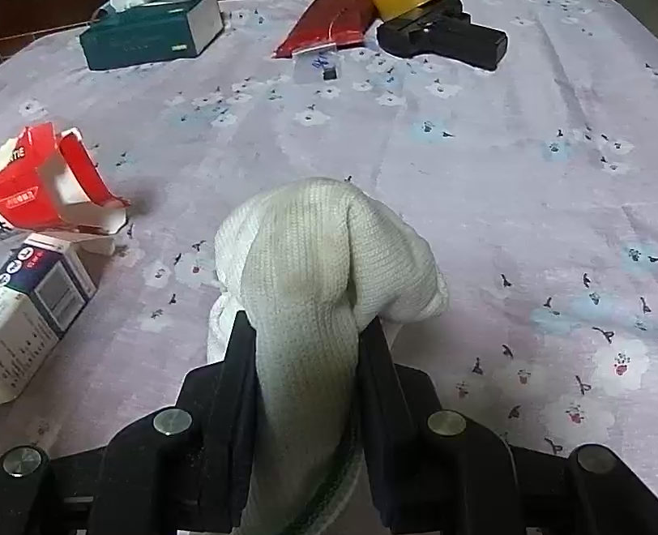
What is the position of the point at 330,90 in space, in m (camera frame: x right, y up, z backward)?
(0.002, 0.138, -0.371)

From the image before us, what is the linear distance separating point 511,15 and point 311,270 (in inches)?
18.87

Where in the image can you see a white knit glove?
(318, 276)

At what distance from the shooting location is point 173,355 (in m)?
0.211

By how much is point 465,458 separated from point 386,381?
24 mm

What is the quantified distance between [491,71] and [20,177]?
1.128 feet

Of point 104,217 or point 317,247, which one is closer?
point 317,247

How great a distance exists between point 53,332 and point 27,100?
40.0 centimetres

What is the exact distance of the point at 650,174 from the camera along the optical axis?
0.814ft

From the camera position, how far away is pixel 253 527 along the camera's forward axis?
0.088 meters

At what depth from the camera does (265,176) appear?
0.298 meters

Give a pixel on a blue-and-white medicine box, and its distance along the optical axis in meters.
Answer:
(27, 310), 0.201 meters

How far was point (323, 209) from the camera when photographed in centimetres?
10.9

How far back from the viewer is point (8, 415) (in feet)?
0.630

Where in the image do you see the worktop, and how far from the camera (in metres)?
(634, 204), 0.234 metres

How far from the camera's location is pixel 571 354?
7.20 inches

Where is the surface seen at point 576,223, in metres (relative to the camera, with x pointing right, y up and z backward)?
(0.128, 0.019, -0.234)

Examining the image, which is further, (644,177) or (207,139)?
(207,139)

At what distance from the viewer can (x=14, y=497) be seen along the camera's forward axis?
57mm

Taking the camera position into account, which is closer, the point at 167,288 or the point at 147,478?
the point at 147,478
